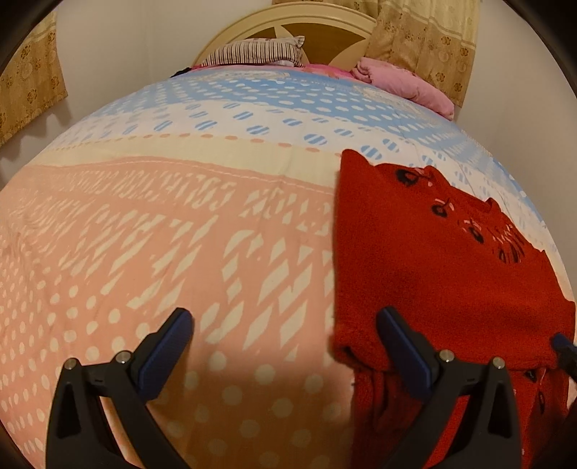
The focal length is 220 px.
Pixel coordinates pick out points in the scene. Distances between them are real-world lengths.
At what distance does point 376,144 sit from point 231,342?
305 mm

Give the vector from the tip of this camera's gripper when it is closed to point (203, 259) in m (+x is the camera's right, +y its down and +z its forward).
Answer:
(-0.049, -0.026, 0.003)

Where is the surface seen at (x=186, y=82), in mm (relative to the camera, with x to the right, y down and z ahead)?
(-340, -583, 577)

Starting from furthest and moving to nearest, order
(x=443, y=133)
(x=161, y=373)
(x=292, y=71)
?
(x=292, y=71), (x=443, y=133), (x=161, y=373)

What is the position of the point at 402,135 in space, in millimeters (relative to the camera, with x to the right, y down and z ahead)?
(234, -211, 341)

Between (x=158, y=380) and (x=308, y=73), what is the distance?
1.118 meters

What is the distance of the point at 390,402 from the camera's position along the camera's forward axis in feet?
0.253

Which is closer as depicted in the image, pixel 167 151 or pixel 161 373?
pixel 161 373

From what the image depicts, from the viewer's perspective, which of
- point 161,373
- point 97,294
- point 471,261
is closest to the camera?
point 161,373

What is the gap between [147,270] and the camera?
124 millimetres

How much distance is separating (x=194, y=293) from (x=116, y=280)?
0.060 metres

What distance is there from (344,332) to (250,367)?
5.0 cm

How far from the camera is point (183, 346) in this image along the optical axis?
0.297 feet

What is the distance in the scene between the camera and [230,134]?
243 mm

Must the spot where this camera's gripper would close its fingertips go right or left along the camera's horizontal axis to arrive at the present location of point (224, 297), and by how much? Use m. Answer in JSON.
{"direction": "left", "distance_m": 0.032}

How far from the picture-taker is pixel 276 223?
0.157 metres

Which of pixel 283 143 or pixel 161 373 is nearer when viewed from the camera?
pixel 161 373

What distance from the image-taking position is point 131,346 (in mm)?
91

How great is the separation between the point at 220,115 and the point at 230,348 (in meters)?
0.316

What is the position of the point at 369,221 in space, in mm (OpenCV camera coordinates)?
(59, -16, 139)

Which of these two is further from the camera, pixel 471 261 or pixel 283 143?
pixel 283 143

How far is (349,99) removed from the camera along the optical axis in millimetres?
470

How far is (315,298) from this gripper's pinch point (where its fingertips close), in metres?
0.022

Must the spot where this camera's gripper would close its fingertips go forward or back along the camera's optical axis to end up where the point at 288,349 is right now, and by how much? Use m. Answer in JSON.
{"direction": "back", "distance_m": 0.029}

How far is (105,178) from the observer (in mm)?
184

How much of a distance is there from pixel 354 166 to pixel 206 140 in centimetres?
17.2

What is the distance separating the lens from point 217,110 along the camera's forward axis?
0.299 m
